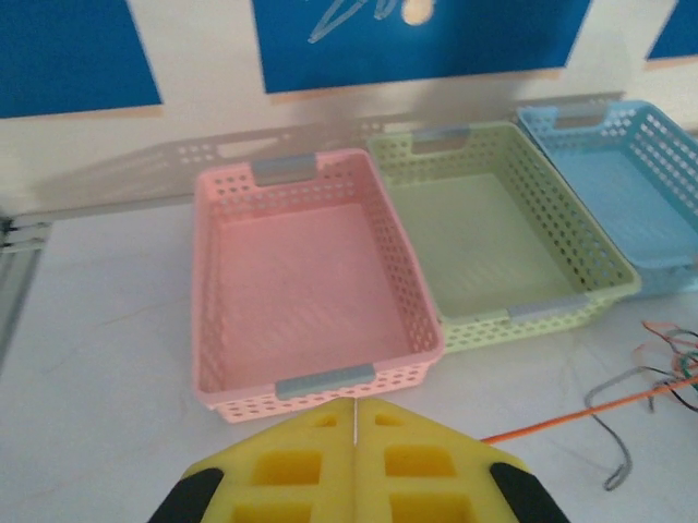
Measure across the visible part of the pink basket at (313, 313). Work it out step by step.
Real size ≈ 21.2 cm
Edge pixels: (193, 302), (414, 256)
Size in pixels = sqrt((414 - 193)^2 + (302 - 256)^2) = 226 px
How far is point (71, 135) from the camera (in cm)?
52.8
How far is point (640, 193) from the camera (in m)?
0.61
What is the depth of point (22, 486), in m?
0.36
